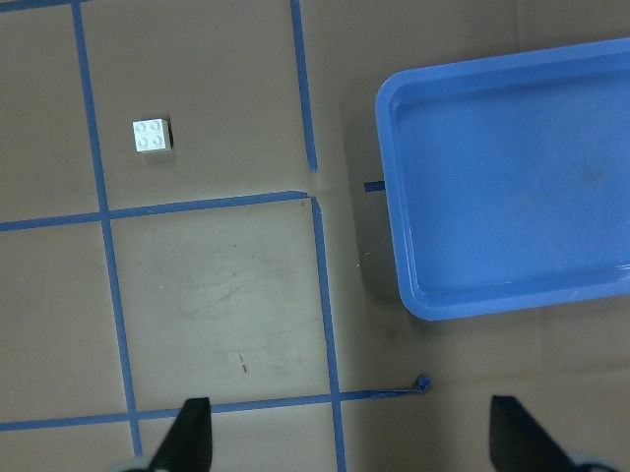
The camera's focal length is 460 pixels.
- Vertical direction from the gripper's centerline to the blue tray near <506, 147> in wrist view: Up.
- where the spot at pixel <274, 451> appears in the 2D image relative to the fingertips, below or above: Below.
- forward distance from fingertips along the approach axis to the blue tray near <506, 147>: 364mm.
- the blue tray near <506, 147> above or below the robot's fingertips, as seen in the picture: Above.
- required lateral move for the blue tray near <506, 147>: Right.
